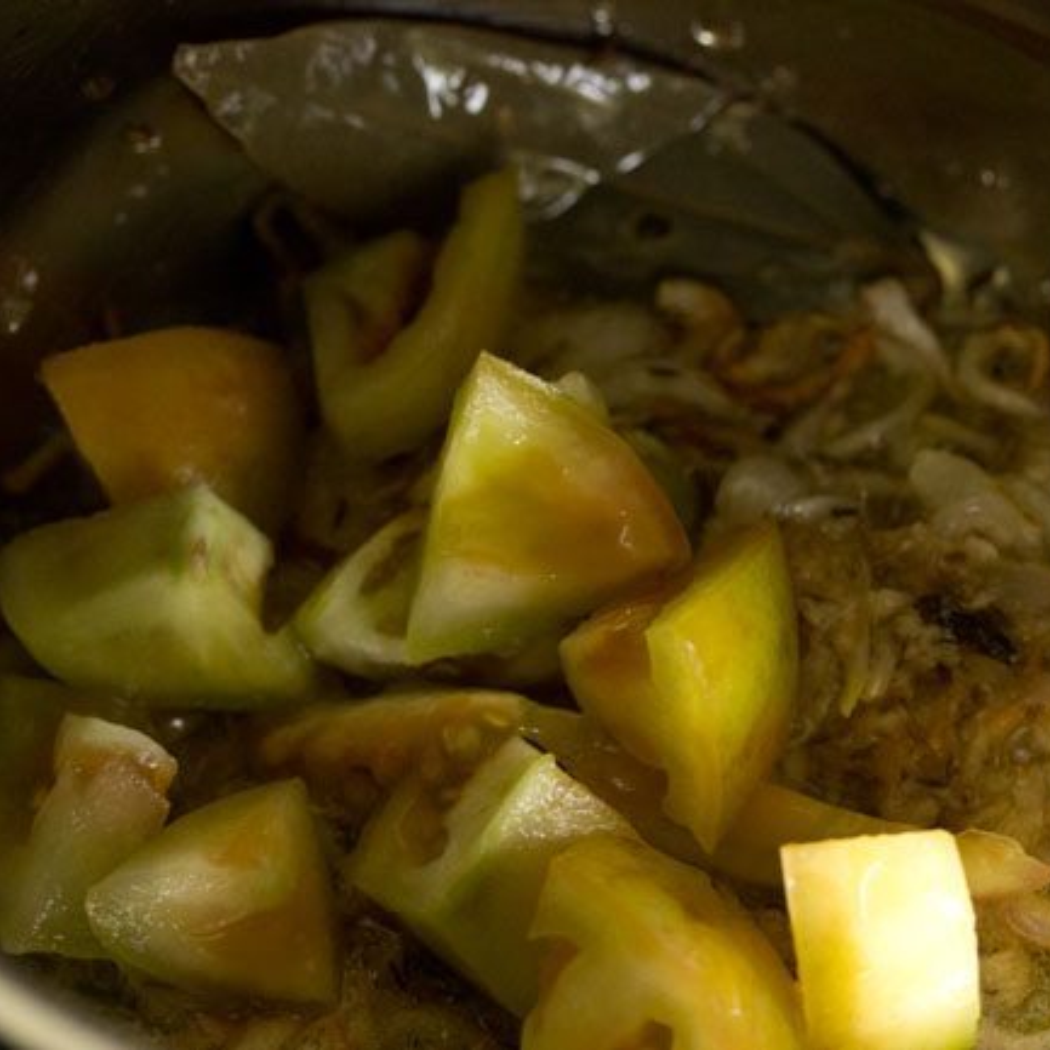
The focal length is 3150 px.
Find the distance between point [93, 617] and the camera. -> 14.2 inches, roughly.
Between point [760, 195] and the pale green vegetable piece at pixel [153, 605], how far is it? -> Around 4.3 inches, point to point.
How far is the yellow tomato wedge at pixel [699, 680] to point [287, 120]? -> Roughly 4.2 inches.
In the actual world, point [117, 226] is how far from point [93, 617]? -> Just about 2.4 inches.
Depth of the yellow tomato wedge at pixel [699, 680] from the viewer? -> Maybe 13.4 inches.
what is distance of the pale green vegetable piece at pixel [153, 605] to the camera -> Maybe 14.1 inches.
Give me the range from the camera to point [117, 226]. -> It's roughly 15.7 inches from the lens.
